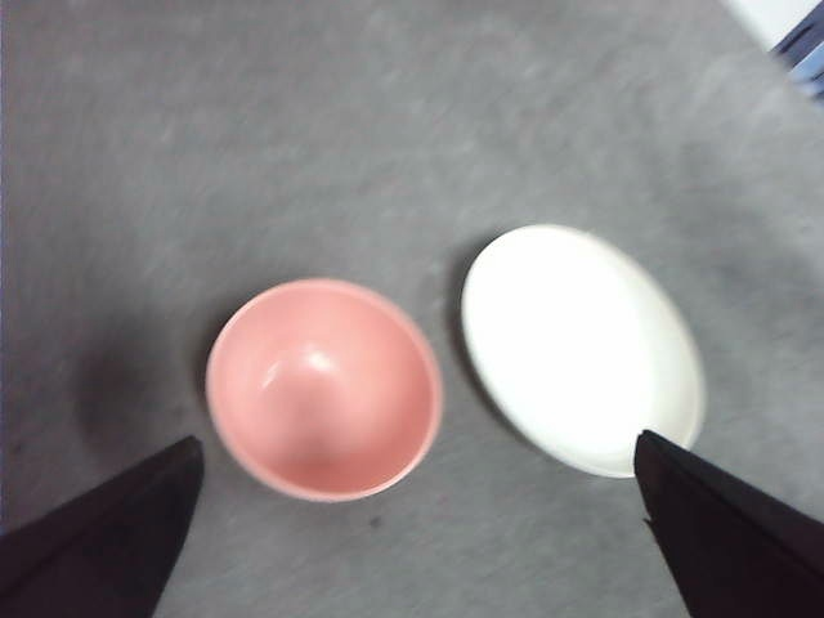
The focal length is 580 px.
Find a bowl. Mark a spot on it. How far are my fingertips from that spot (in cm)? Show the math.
Where the fingertips would meet: pixel (426, 449), depth ≈ 12.3 cm
Bowl: pixel (325, 376), depth ≈ 34.9 cm
Ahead = object depth - fingertip depth = 34.9 - 12.3 = 22.6 cm
Right of the fingertips ≈ -5.9 cm
Down from the fingertips ≈ 1.1 cm
Distance = √(ahead² + right² + down²) = √(22.6² + (-5.9)² + 1.1²) = 23.4 cm
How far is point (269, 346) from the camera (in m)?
0.329
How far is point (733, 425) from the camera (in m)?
0.478
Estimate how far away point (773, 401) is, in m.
0.513
